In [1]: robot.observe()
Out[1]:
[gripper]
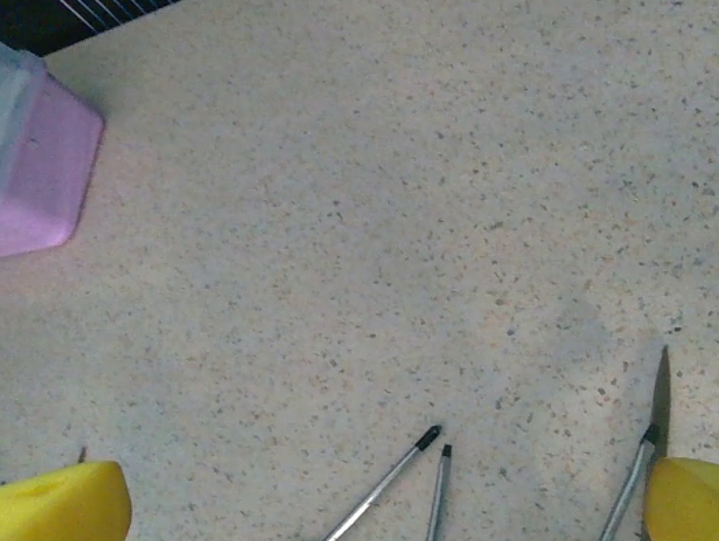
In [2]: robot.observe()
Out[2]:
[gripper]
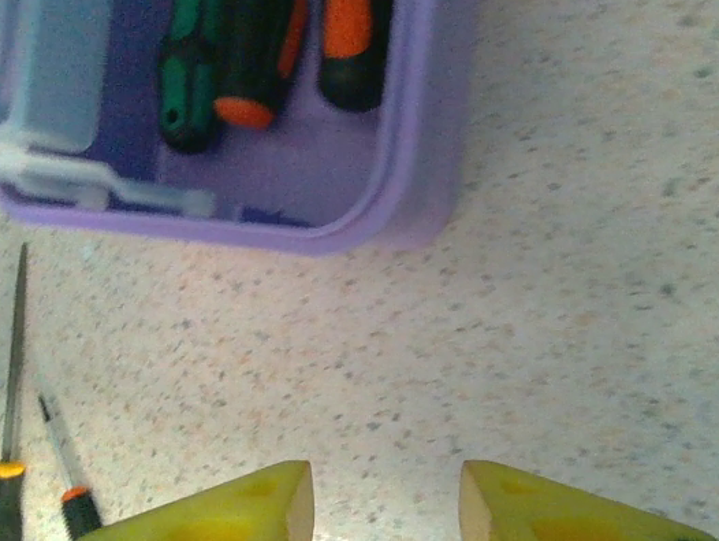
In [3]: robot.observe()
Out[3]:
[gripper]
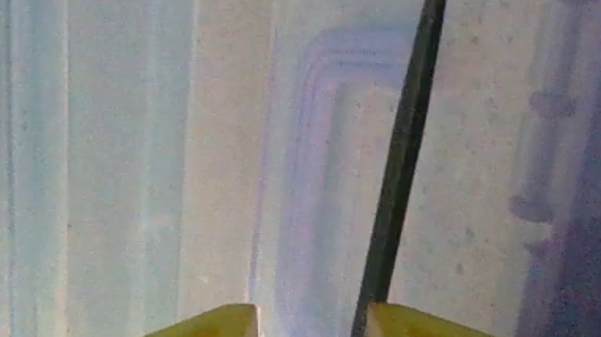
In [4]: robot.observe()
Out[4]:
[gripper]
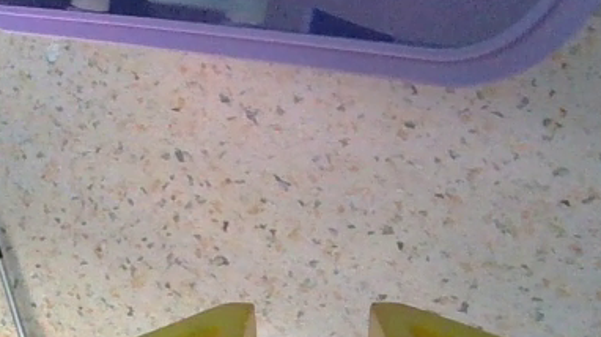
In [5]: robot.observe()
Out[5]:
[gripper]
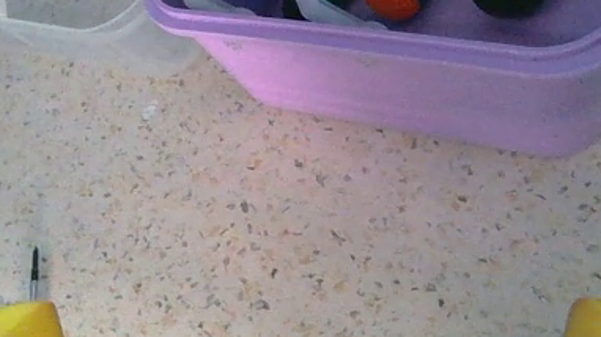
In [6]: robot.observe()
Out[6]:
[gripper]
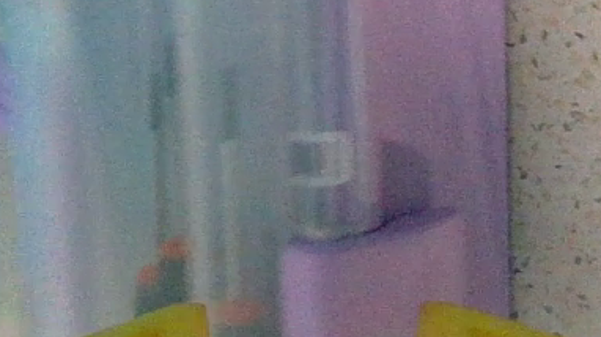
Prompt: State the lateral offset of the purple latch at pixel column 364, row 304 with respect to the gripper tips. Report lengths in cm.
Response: 1.0 cm right

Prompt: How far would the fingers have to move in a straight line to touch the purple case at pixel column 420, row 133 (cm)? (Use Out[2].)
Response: 7.9 cm

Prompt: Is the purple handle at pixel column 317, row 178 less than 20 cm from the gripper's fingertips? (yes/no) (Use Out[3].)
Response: yes

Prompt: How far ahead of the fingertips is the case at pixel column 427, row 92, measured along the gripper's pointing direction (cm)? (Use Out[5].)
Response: 9.6 cm

